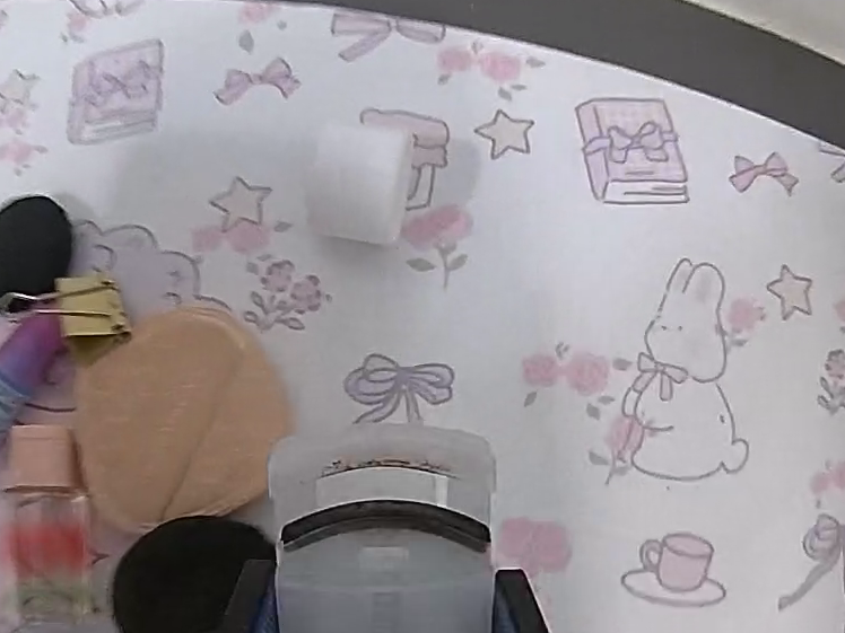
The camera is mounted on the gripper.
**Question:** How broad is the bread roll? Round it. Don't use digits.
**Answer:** not in frame

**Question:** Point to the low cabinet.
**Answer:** low cabinet not visible

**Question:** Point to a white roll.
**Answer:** [360, 182]

